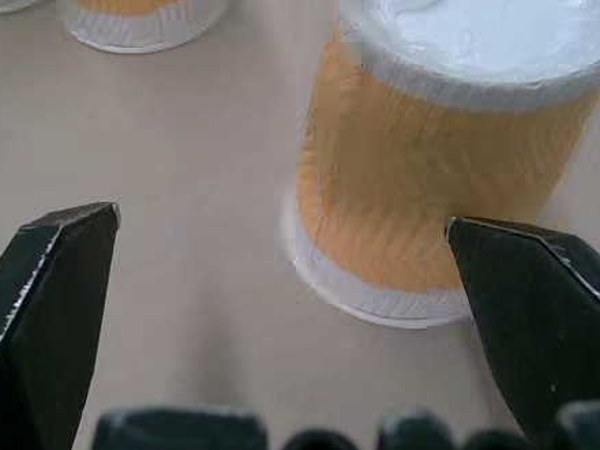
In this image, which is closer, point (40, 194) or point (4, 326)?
point (4, 326)

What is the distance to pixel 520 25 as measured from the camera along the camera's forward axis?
0.347 ft

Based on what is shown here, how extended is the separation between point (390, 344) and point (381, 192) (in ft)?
0.188

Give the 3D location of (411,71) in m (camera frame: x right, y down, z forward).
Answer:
(0.020, -0.028, 0.098)

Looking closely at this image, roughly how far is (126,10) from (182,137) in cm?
5.9

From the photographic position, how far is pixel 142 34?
8.41 inches

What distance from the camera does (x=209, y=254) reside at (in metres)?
0.171

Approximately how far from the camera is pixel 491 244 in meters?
0.092

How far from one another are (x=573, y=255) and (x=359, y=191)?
5.1 centimetres

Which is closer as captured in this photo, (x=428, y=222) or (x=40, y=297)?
(x=40, y=297)

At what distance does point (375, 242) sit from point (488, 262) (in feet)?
0.131

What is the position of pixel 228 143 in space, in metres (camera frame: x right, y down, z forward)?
(-0.026, -0.030, 0.195)

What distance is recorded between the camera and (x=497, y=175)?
0.110 meters

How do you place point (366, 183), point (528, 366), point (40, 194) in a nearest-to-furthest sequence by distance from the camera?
point (528, 366)
point (366, 183)
point (40, 194)

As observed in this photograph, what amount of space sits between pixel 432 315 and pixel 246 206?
68 mm

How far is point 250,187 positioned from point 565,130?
10.3 centimetres

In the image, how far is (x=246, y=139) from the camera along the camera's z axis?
0.196 m

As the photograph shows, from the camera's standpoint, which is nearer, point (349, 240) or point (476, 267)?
point (476, 267)

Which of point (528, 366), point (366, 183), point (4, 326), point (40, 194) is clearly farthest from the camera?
point (40, 194)

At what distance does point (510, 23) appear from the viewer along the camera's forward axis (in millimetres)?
106

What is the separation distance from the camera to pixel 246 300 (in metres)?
0.164

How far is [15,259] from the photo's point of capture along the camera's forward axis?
0.065 m

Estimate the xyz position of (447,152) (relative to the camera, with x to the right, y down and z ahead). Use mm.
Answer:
(28, -14, 105)
